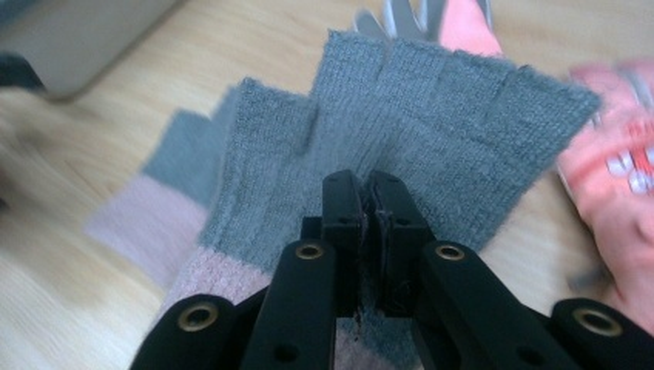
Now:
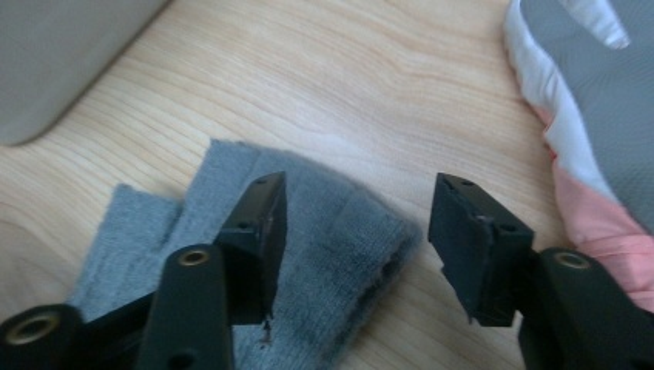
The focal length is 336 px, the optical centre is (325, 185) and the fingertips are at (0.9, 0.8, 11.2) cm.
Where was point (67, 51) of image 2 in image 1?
[101, 43]
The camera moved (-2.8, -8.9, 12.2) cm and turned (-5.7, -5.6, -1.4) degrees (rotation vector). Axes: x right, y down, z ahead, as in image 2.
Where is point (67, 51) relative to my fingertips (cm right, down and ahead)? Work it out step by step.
Same point in image 1: (101, 43)
Lens distortion: small
Without the rotation = (101, 43) rotated by (5.7, 5.6, 1.4) degrees = (140, 6)
Disparity in x = 140 − 67 = 73 px
Pixels from centre = 140 − 325 = -185 px
Depth = (focal length × move right − pixels from centre × move ahead) ÷ disparity = (336 × (-2.8) − (-185) × 12.2) ÷ 73 = (-940.8 − (-2257)) ÷ 73 = 1316.2 ÷ 73 = 18.0 cm
Right of the camera ≈ -14.0 cm
Down from the camera ≈ -7.3 cm
Offset = (right, down, depth) − fingertips = (-14.0, -7.3, 18.0) − (0.9, 0.8, 11.2) = (-14.9, -8.1, 6.8) cm
Is that point where the fingertips would close? no
